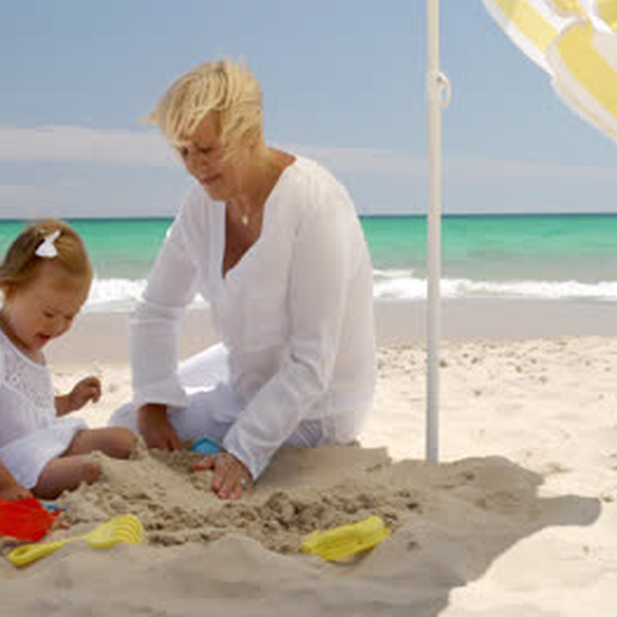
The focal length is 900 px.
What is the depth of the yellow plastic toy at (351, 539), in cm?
235.4
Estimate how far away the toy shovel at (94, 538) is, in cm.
232.2
